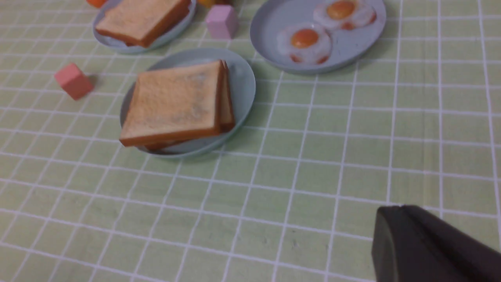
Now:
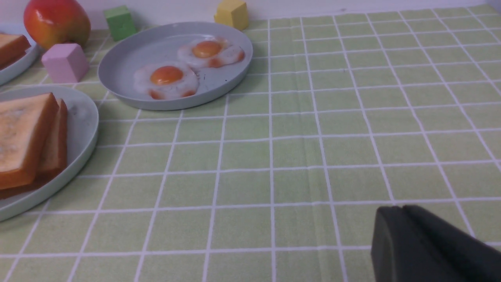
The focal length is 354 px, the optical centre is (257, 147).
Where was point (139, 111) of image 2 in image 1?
[282, 72]
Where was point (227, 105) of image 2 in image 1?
[357, 71]
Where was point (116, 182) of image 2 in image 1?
[269, 134]
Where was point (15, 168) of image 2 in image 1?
[210, 127]
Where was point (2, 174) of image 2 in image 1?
[201, 127]
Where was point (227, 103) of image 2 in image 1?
[356, 69]
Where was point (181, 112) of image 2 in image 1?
[316, 76]
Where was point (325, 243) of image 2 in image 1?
[429, 205]
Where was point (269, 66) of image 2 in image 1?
[399, 30]
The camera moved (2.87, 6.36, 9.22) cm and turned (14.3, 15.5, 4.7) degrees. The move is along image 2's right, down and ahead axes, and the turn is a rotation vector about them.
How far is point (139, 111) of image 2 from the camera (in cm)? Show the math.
Match in image 1: (282, 72)
Lens distortion: small
Without the rotation = (282, 72) rotated by (-14.3, -15.5, -4.7) degrees = (183, 164)
Shift in y = 164 - 111 = 53 px
Pixels from centre = 164 - 147 = 17 px
Depth = (focal length * move down - pixels from centre * move ahead) / shift = (354 * 6.36 - 17 * 9.22) / 53 = (2251.44 - 156.74) / 53 = 2094.7 / 53 = 39.5 cm
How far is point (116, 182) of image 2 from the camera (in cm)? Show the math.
Match in image 1: (269, 134)
Lens distortion: small
Without the rotation = (269, 134) rotated by (-14.3, -15.5, -4.7) degrees = (173, 228)
Shift in x = 173 - 116 = 57 px
Pixels from centre = 173 - 257 = -84 px
Depth = (focal length * move right - pixels from centre * move ahead) / shift = (354 * 2.87 - (-84) * 9.22) / 57 = (1015.98 - (-774.48)) / 57 = 1790.46 / 57 = 31.4 cm
